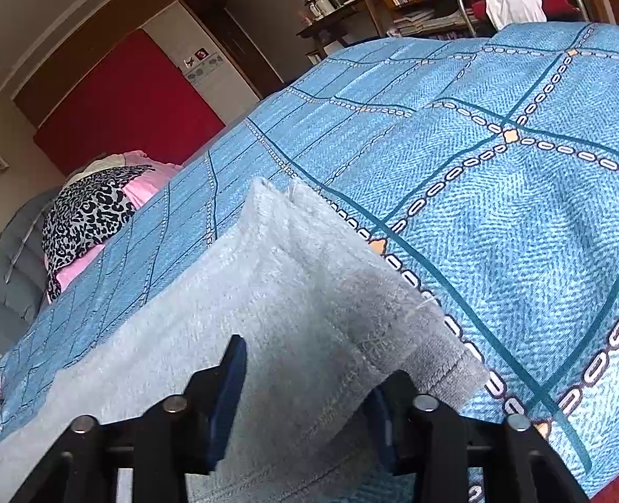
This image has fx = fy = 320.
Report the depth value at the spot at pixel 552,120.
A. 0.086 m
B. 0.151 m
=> B
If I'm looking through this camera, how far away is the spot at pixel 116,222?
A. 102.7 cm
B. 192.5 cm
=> A
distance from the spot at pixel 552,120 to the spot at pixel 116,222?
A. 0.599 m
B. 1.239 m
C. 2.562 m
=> B
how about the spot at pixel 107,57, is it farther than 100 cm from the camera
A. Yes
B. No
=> A
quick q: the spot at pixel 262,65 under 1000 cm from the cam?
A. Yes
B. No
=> A
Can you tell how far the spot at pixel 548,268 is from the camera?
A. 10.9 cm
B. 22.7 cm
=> A
